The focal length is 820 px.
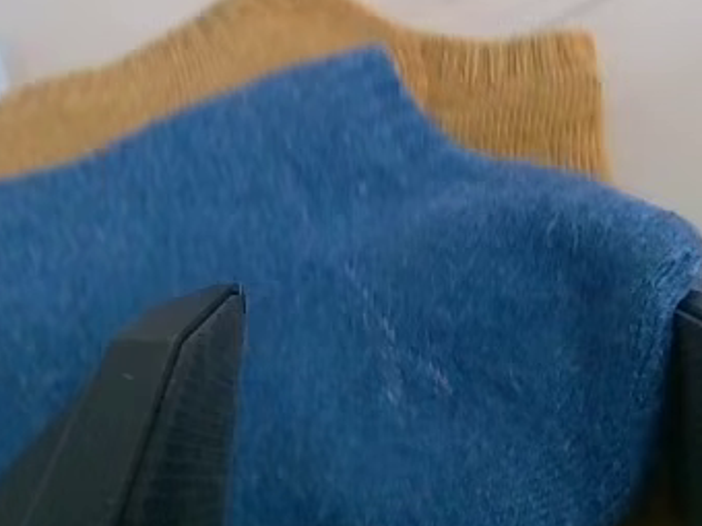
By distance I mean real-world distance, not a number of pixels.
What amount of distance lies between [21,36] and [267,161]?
11.5cm

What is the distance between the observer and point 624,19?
165 mm

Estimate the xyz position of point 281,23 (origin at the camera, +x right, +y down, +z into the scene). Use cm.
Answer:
(-1.5, -5.2, 17.4)

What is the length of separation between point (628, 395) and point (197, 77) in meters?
0.114

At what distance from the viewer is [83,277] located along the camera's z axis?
12.9 cm

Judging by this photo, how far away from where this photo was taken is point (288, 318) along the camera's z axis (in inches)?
4.54

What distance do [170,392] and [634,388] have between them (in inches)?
1.95

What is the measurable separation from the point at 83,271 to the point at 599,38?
11.0 centimetres

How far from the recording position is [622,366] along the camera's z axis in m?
0.090

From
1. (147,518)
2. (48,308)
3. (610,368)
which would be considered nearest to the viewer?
(147,518)

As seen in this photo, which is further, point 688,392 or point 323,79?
point 323,79

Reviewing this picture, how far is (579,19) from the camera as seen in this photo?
0.167m

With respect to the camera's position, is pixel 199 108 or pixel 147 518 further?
pixel 199 108

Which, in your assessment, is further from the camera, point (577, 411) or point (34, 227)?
point (34, 227)

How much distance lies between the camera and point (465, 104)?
0.146m

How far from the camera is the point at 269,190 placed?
0.439ft

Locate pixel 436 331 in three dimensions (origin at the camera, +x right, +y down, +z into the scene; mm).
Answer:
(11, 9, 107)

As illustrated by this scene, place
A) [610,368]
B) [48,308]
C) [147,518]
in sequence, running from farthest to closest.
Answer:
[48,308], [610,368], [147,518]

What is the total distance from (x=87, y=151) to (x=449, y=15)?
0.082 meters

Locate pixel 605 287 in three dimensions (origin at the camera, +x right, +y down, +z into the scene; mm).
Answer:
(30, 3, 94)

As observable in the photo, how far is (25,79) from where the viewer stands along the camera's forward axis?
0.200 metres

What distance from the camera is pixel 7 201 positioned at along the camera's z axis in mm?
145
